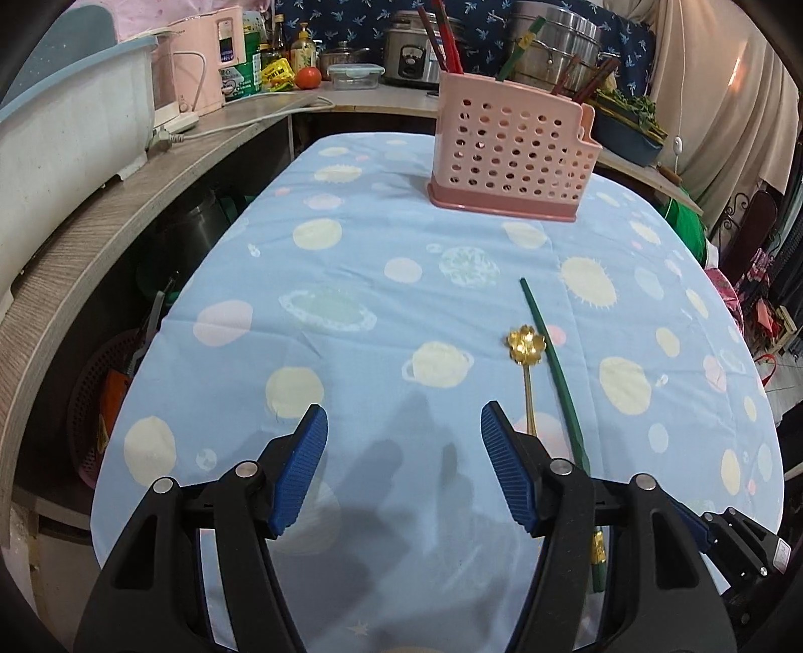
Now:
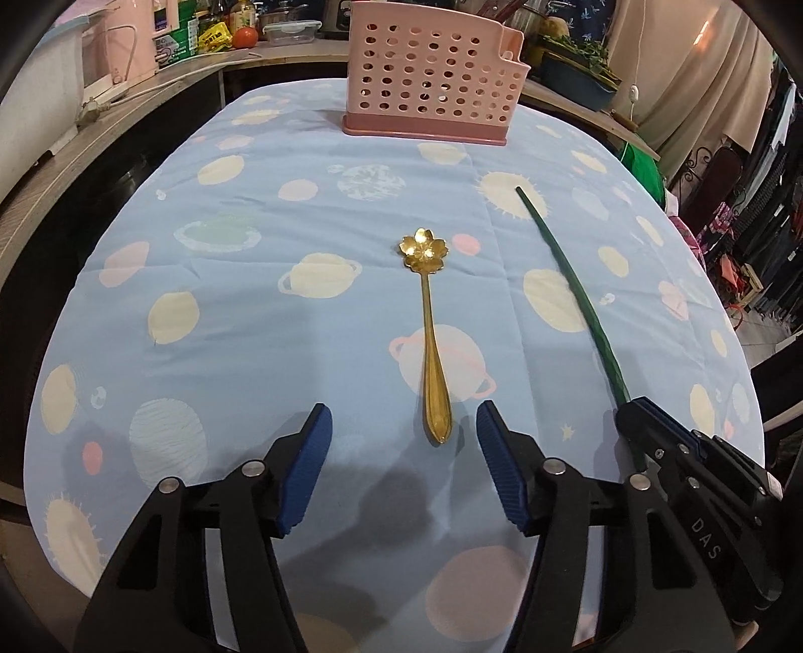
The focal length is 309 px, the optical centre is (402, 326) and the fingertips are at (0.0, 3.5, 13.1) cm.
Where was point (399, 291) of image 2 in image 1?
[506, 381]
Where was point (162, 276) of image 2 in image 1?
[274, 346]
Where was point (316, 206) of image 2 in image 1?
[424, 290]
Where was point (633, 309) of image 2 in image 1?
[681, 387]
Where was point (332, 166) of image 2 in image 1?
[431, 245]
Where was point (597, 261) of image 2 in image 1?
[654, 344]
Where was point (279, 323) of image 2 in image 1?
[406, 409]
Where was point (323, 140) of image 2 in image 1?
[416, 213]
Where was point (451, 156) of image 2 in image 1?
[534, 239]
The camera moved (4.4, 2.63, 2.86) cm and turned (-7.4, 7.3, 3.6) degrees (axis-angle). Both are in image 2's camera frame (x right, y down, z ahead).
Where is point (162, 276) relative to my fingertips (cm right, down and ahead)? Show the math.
In image 1: (274, 346)
Lens distortion: too large to triangulate
Depth ≈ 15.0 cm
Right of the camera ≈ -15.2 cm
Down from the camera ≈ -3.1 cm
Offset = (right, down, depth) - fingertips = (-15.2, -3.1, 15.0) - (0.0, 3.5, 13.1) = (-15.2, -6.6, 1.9) cm
Between the fingers? no
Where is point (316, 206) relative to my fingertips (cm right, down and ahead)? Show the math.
In image 1: (424, 290)
Lens distortion: too large to triangulate
Depth ≈ 19.6 cm
Right of the camera ≈ -5.9 cm
Down from the camera ≈ -8.3 cm
Offset = (right, down, depth) - fingertips = (-5.9, -8.3, 19.6) - (0.0, 3.5, 13.1) = (-5.9, -11.8, 6.5) cm
Between the fingers? no
